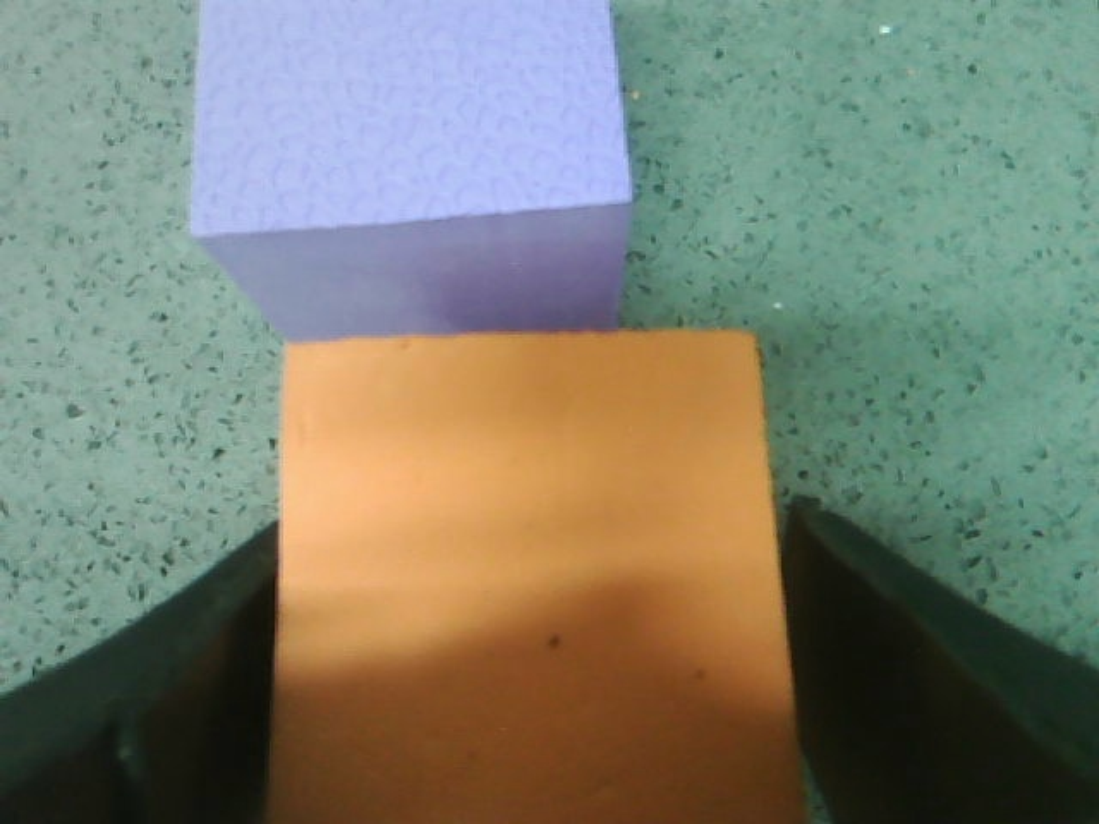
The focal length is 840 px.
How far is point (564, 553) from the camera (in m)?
0.092
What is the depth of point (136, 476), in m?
0.164
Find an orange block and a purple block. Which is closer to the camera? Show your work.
Orange block: at (533, 630), depth ≈ 8.9 cm
Purple block: at (414, 163), depth ≈ 11.4 cm
Depths: 8.9 < 11.4
Closer to the camera: orange block
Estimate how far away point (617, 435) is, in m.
0.096
